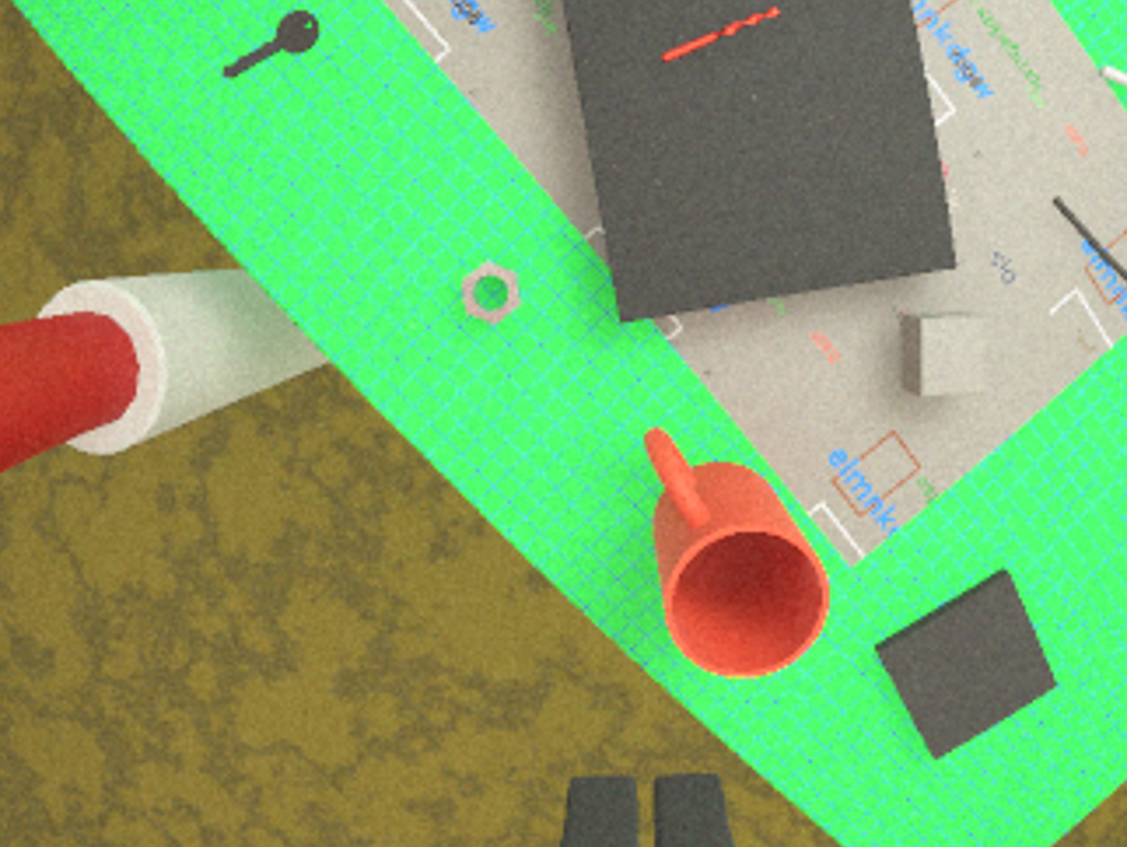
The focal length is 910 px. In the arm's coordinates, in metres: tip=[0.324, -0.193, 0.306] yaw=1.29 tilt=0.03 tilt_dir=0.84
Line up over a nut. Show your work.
Nut: pixel (474, 302)
Where the gripper would land: (619, 396)
Offset right in the image ≈ -0.066 m
Offset up in the image ≈ 0.049 m
Image right, in the arm's axes = (cos(yaw), sin(yaw)) = (cos(1.29), sin(1.29)) = (0.277, 0.961)
Image up, in the arm's axes = (-sin(yaw), cos(yaw)) = (-0.961, 0.277)
Move = offset right · image right + offset up · image up = -0.066 · (0.277, 0.961) + 0.049 · (-0.961, 0.277) = (-0.065, -0.050) m
Target = tip + move = (0.324, -0.193) + (-0.065, -0.050) = (0.259, -0.243) m
Length of the move = √((-0.065)² + (-0.050)²) = 0.082 m
Already lined up (within 0.02 m)? 0.082 ≥ 0.02, so no
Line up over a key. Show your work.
Key: pixel (285, 40)
Where the gripper would land: (619, 396)
Offset right in the image ≈ -0.160 m
Offset up in the image ≈ 0.184 m
Image right, in the arm's axes = (cos(yaw), sin(yaw)) = (cos(1.29), sin(1.29)) = (0.277, 0.961)
Image up, in the arm's axes = (-sin(yaw), cos(yaw)) = (-0.961, 0.277)
Move = offset right · image right + offset up · image up = -0.160 · (0.277, 0.961) + 0.184 · (-0.961, 0.277) = (-0.221, -0.103) m
Target = tip + move = (0.324, -0.193) + (-0.221, -0.103) = (0.103, -0.296) m
Length of the move = √((-0.221)² + (-0.103)²) = 0.244 m
Already lined up (within 0.02 m)? 0.244 ≥ 0.02, so no
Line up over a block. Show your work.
Block: pixel (943, 355)
Where the gripper would land: (619, 396)
Offset right in the image ≈ 0.150 m
Offset up in the image ≈ 0.020 m
Image right, in the arm's axes = (cos(yaw), sin(yaw)) = (cos(1.29), sin(1.29)) = (0.277, 0.961)
Image up, in the arm's axes = (-sin(yaw), cos(yaw)) = (-0.961, 0.277)
Move = offset right · image right + offset up · image up = 0.150 · (0.277, 0.961) + 0.020 · (-0.961, 0.277) = (0.022, 0.150) m
Target = tip + move = (0.324, -0.193) + (0.022, 0.150) = (0.346, -0.043) m
Length of the move = √(0.022² + 0.150²) = 0.152 m
Already lined up (within 0.02 m)? 0.152 ≥ 0.02, so no
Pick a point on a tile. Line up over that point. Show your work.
Tile: pixel (967, 663)
Where the gripper would land: (619, 396)
Offset right in the image ≈ 0.184 m
Offset up in the image ≈ -0.150 m
Image right, in the arm's axes = (cos(yaw), sin(yaw)) = (cos(1.29), sin(1.29)) = (0.277, 0.961)
Image up, in the arm's axes = (-sin(yaw), cos(yaw)) = (-0.961, 0.277)
Move = offset right · image right + offset up · image up = 0.184 · (0.277, 0.961) + (-0.150) · (-0.961, 0.277) = (0.195, 0.135) m
Target = tip + move = (0.324, -0.193) + (0.195, 0.135) = (0.519, -0.058) m
Length of the move = √(0.195² + 0.135²) = 0.237 m
Already lined up (within 0.02 m)? 0.237 ≥ 0.02, so no
